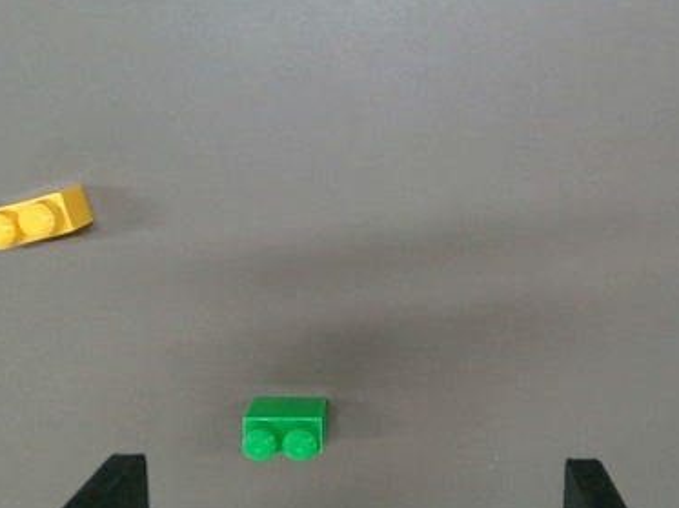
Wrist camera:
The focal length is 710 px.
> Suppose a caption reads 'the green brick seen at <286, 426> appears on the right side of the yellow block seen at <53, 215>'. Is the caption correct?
Yes
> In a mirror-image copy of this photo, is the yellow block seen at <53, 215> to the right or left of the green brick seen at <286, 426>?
Right
